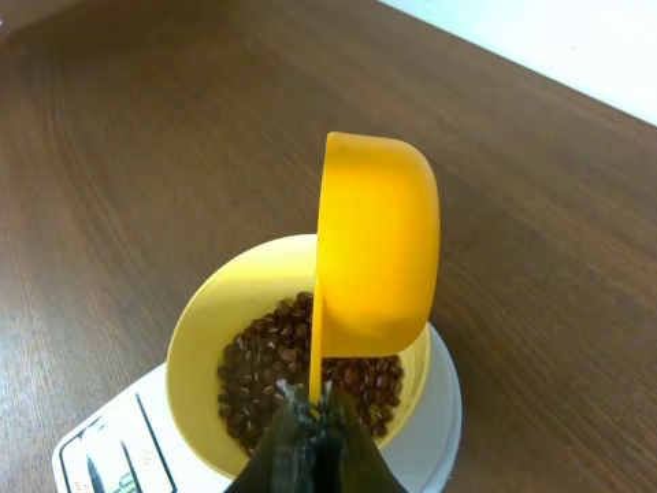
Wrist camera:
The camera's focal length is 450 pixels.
I need to know which is nearer the camera, point (x=155, y=69) or point (x=367, y=71).
Answer: Point (x=367, y=71).
For this image, determine the depth of point (x=26, y=334).
Answer: 13.1 inches.
From where the camera sits, does point (x=326, y=108) lie nearer than point (x=605, y=240)? Return a boolean.
Answer: False
Now determine: point (x=377, y=381) or point (x=73, y=180), which is farther from the camera?
Answer: Point (x=73, y=180).
Find the real distance, not the image one, between point (x=73, y=180) and point (x=155, y=69).
Answer: 7.7 inches.
Not the pixel distance, the real one: how far is point (x=367, y=71) from point (x=605, y=240)?
Answer: 11.3 inches.
What distance separates point (x=326, y=108) from point (x=26, y=334)?
Answer: 12.7 inches.
